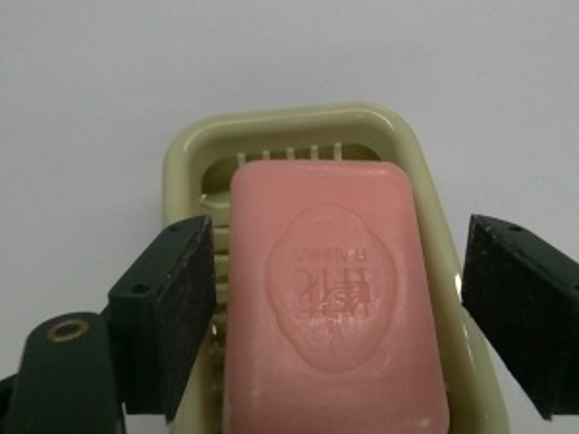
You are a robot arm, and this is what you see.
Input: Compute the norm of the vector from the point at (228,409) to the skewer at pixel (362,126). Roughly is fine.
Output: Not found
Input: Can you see the soap dish?
Output: Yes
Input: what depth is the point at (130,352) at
Roughly is fine.
Output: About 0.07 m
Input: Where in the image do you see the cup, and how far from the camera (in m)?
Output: Not visible
